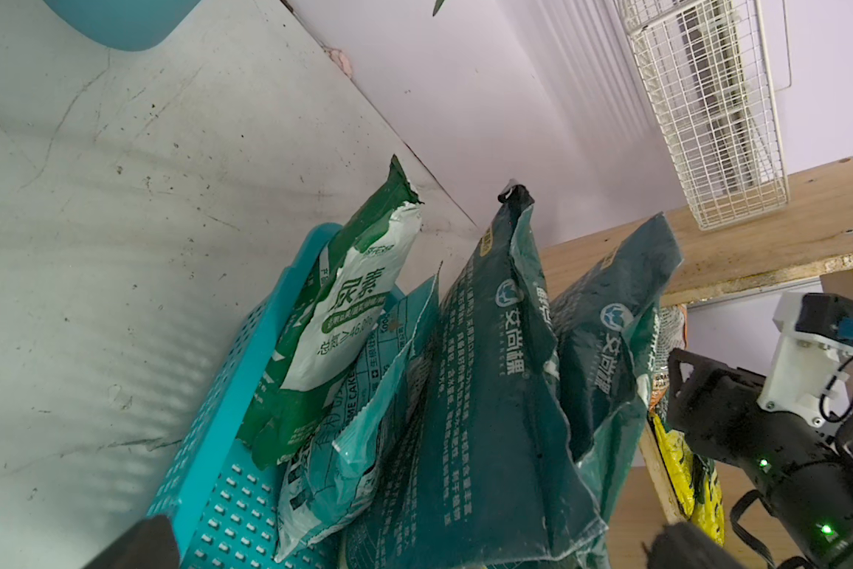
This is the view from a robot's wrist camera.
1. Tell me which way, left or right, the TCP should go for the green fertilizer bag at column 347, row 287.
Left.
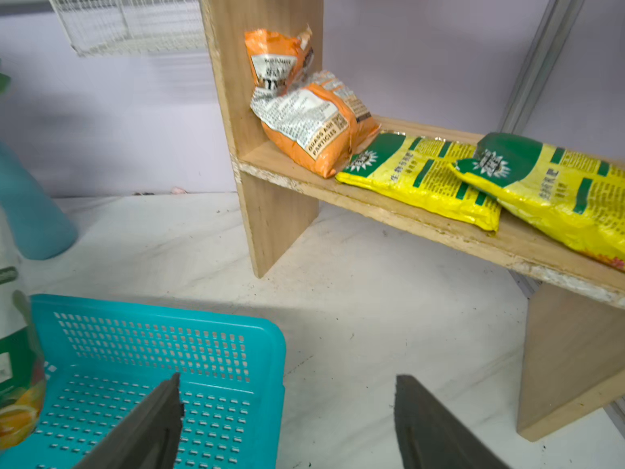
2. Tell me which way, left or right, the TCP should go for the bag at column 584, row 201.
Right.
